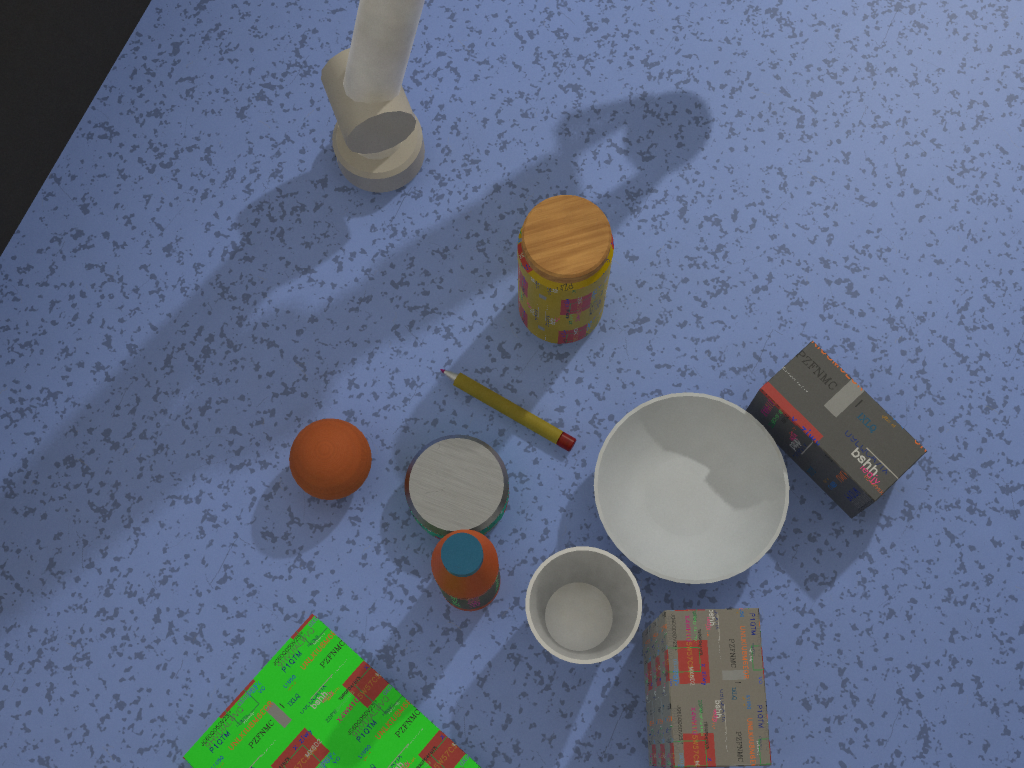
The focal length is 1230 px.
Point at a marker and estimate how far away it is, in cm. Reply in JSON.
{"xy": [511, 410], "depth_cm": 103.9}
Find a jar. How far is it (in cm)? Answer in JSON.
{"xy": [563, 268], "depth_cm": 92.4}
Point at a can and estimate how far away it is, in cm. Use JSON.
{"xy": [457, 486], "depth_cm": 99.8}
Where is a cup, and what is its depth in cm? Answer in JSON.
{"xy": [583, 605], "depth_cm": 100.0}
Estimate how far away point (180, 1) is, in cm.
117.1
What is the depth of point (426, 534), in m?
1.022
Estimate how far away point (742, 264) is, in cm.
108.9
